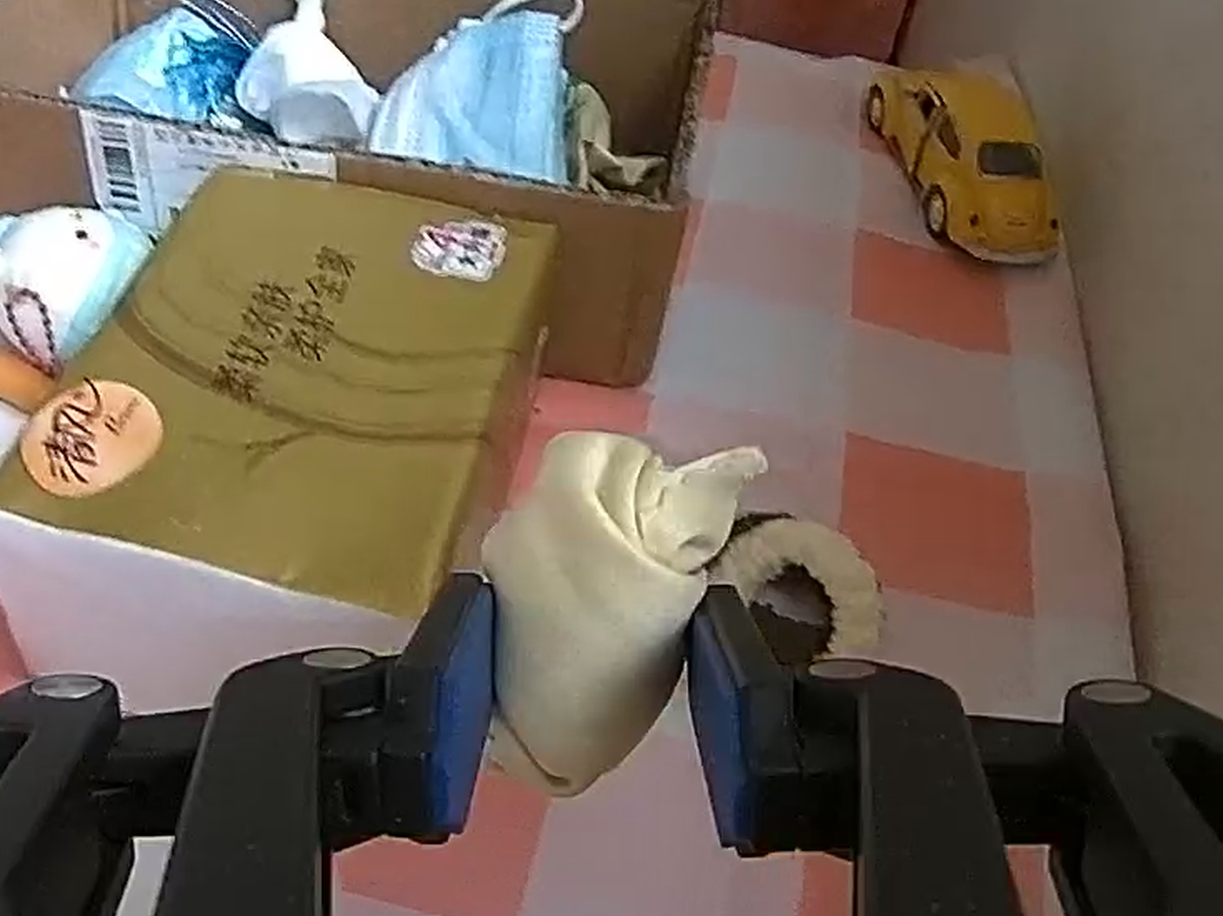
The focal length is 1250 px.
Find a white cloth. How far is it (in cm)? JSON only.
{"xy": [602, 552], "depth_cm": 13.8}
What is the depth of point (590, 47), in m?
0.43
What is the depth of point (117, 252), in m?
0.32
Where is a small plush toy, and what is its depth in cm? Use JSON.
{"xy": [55, 273], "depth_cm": 30.4}
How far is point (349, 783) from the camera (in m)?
0.09
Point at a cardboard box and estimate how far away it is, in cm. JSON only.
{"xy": [10, 147], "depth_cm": 33.1}
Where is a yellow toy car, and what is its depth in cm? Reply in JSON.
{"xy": [953, 132], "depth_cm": 44.0}
